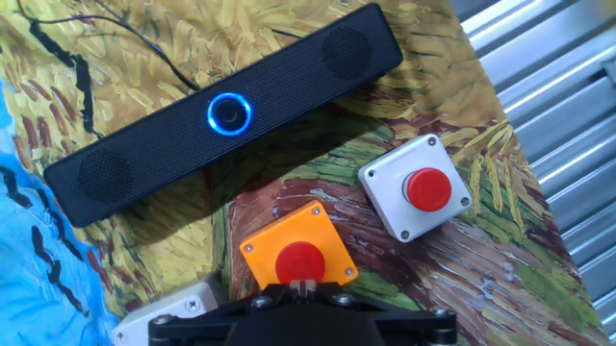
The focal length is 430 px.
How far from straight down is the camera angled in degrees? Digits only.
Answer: 4
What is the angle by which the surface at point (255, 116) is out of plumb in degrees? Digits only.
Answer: 83
